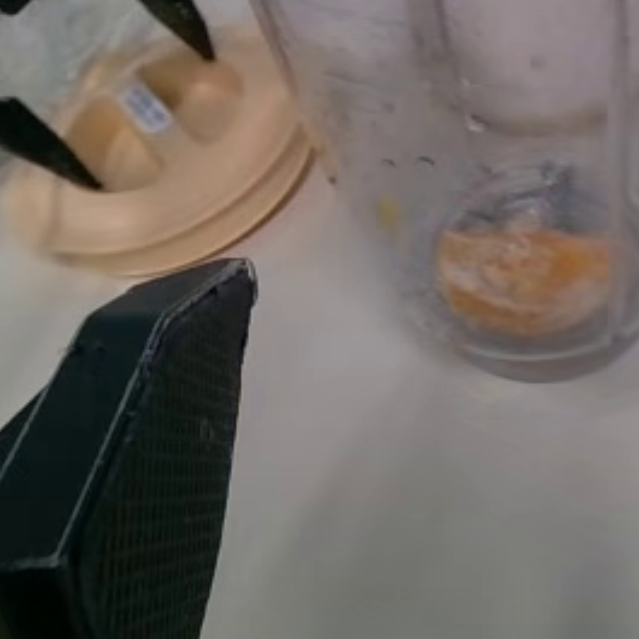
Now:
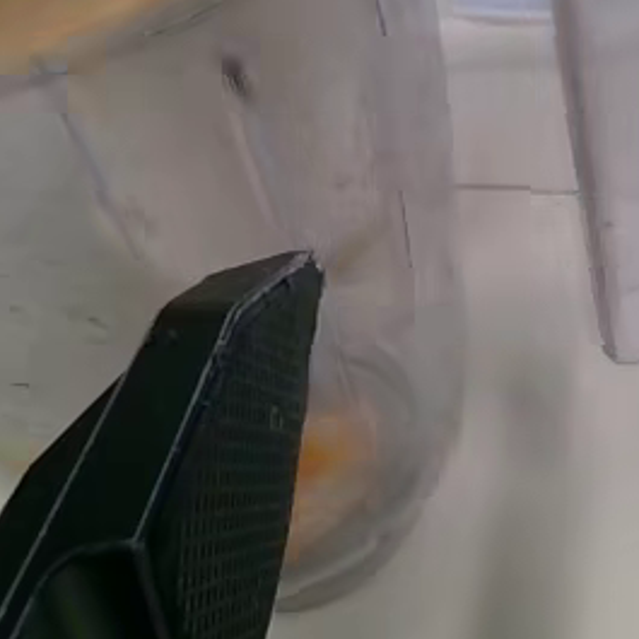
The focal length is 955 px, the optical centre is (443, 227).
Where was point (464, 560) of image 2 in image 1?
out of view
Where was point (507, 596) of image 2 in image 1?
out of view
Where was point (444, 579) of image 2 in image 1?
out of view
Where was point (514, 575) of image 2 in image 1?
out of view
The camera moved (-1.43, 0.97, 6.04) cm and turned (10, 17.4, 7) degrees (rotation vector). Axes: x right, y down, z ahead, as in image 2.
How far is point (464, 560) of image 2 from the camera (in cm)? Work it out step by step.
In image 1: out of view, so can't triangulate
Depth by eye: about 23.1 cm
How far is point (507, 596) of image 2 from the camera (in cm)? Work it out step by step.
In image 1: out of view, so can't triangulate
Depth by eye: about 22.2 cm
